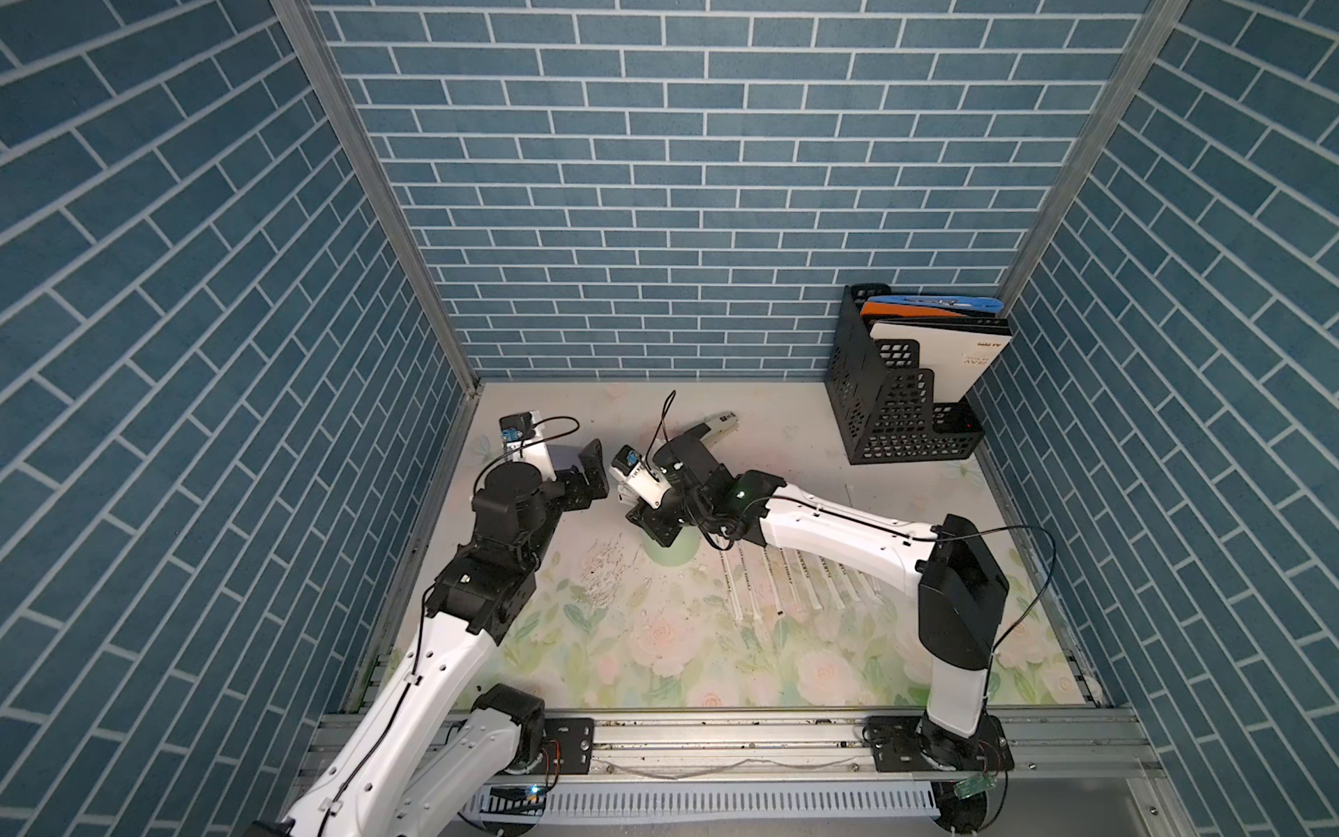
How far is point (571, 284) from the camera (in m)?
1.069
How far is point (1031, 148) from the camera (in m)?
0.869
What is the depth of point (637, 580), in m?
0.923
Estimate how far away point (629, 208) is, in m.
0.946
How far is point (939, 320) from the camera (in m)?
0.944
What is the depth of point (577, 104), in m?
0.811
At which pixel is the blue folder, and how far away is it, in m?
(961, 304), 0.965 m
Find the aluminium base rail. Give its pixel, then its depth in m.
(1095, 747), 0.772 m
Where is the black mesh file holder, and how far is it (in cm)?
(883, 407), 94.1 cm
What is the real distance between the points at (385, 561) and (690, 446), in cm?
68.2
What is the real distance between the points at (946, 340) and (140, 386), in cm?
110.4
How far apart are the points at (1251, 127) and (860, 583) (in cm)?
79.9
